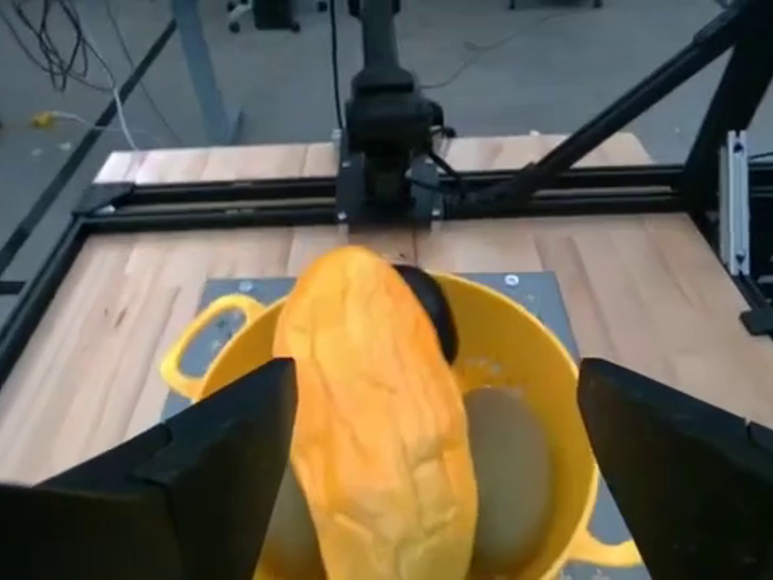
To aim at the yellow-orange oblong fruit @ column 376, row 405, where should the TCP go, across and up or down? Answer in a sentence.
Move 0.6 inches left and 0.9 inches down to align with the yellow-orange oblong fruit @ column 376, row 405.

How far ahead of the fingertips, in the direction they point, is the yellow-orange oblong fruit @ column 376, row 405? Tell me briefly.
1.1 inches or so.

